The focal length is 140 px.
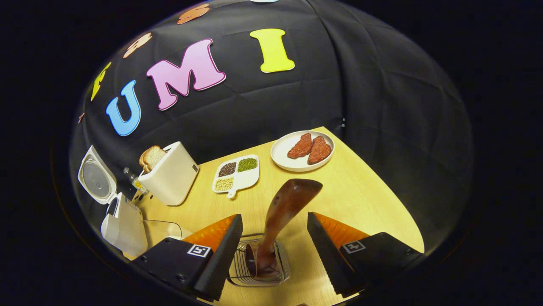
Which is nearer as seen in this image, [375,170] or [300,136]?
[300,136]

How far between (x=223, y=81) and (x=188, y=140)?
0.341m

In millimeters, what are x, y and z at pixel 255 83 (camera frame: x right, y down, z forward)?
(-69, -355, 501)

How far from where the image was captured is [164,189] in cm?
30.3

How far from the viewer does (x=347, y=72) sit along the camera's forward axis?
1.622ft

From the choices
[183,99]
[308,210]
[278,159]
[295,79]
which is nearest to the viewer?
[308,210]

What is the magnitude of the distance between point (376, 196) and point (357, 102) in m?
0.583

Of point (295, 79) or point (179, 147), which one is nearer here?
point (179, 147)

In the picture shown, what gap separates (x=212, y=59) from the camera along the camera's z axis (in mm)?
388

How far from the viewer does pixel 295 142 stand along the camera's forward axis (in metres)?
0.463

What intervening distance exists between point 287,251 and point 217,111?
594 millimetres

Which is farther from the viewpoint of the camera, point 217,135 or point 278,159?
point 217,135

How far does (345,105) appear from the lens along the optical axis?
63.9cm

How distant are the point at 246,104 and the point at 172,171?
1.380 ft

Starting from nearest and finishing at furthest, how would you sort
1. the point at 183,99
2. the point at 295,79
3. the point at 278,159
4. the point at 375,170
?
the point at 278,159
the point at 183,99
the point at 295,79
the point at 375,170

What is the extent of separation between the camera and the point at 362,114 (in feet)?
1.854

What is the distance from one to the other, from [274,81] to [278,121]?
0.218 m

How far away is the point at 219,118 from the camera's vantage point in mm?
547

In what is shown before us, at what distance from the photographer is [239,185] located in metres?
0.354

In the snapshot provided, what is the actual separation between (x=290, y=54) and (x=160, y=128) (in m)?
0.727

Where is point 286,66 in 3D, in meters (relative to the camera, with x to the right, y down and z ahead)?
(0.068, -0.459, 0.484)

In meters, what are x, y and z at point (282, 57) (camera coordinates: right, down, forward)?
(0.049, -0.502, 0.454)

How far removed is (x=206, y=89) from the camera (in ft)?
1.510
